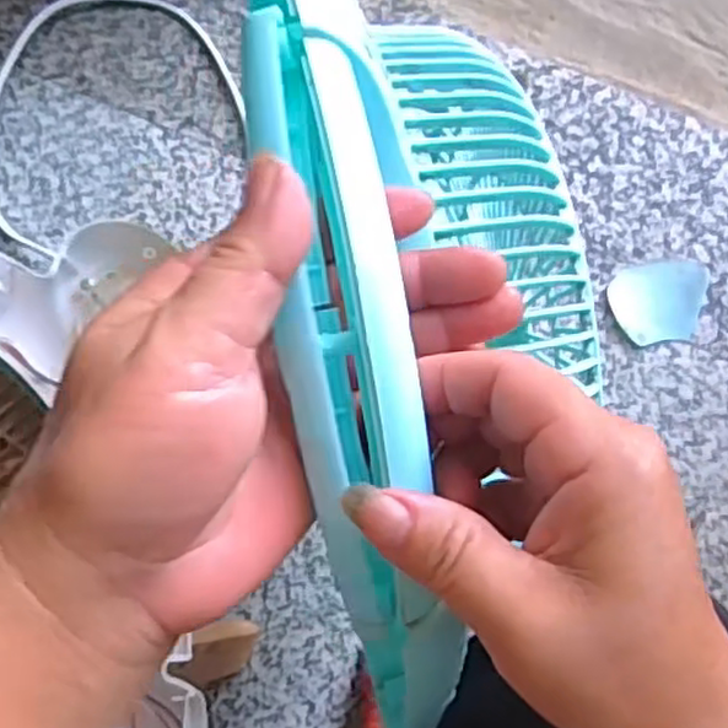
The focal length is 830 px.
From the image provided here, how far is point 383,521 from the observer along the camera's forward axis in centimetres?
21.0

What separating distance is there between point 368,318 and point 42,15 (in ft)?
2.38

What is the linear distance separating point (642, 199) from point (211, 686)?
55.2 centimetres

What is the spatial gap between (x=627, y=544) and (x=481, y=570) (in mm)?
35

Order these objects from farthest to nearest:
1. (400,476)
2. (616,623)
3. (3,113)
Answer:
(3,113), (400,476), (616,623)

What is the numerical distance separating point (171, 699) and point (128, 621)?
25.3cm

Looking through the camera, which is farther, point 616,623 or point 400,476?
point 400,476

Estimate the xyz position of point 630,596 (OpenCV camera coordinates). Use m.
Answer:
(0.061, 0.053, 0.182)

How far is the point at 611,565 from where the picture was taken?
0.18 m

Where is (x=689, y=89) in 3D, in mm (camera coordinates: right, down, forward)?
(296, -245, 744)

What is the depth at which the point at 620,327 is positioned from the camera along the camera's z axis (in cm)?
70.3

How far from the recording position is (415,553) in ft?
0.68

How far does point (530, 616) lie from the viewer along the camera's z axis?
0.609ft

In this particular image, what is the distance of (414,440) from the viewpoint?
0.730 ft

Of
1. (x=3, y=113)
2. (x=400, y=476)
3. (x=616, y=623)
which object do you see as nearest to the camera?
(x=616, y=623)

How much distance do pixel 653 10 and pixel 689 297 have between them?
27.0 cm

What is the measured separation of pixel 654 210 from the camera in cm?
72.5

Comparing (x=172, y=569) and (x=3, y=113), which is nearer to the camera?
(x=172, y=569)

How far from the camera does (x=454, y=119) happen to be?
0.992ft

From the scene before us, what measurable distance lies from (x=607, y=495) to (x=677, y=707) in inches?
2.06

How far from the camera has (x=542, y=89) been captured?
75.4cm

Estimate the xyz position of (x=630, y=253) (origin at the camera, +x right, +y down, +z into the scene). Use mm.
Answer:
(236, -95, 721)
